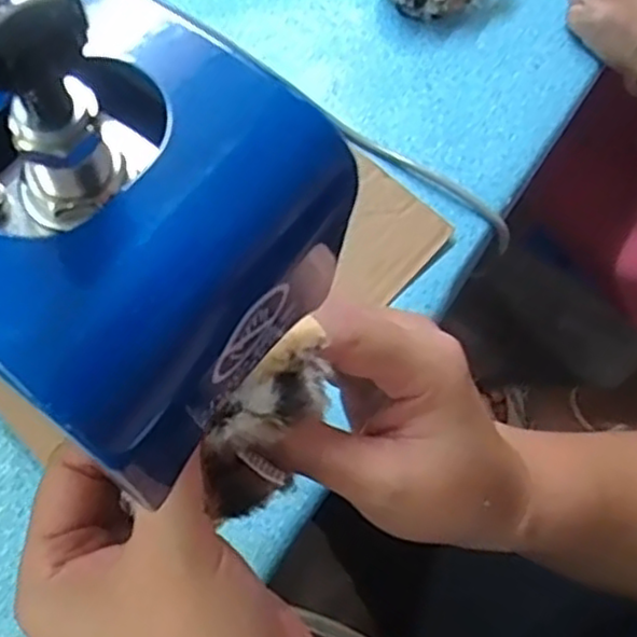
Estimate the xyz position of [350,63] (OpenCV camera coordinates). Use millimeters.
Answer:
(23, -184, 514)

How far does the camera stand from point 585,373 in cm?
126.9

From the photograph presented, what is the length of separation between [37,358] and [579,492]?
270mm

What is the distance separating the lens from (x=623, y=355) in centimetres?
123.8

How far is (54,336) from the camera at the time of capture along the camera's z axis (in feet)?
0.395

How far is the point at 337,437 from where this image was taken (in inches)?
10.32

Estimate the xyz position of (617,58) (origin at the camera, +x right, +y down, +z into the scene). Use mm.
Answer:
(209, -184, 513)

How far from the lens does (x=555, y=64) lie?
0.518 m

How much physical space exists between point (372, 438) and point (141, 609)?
0.320 feet

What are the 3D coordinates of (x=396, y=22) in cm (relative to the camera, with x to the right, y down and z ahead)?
(5.7, -22.0, 52.8)

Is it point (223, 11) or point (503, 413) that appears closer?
point (223, 11)

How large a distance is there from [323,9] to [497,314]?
82.1 centimetres

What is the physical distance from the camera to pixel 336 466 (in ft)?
0.843

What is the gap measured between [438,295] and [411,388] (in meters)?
0.204

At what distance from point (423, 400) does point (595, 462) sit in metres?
0.133

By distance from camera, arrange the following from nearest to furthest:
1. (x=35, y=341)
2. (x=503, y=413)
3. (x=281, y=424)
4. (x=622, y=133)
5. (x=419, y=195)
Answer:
(x=35, y=341), (x=281, y=424), (x=419, y=195), (x=622, y=133), (x=503, y=413)

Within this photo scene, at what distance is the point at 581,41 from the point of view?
1.728 feet

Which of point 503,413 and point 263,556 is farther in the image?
point 503,413

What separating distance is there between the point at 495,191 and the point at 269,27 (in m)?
0.205

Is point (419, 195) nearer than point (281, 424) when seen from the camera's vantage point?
No

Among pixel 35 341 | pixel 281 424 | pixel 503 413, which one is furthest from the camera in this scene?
pixel 503 413

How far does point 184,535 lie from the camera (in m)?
0.215

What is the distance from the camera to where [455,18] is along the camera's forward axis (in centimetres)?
51.4
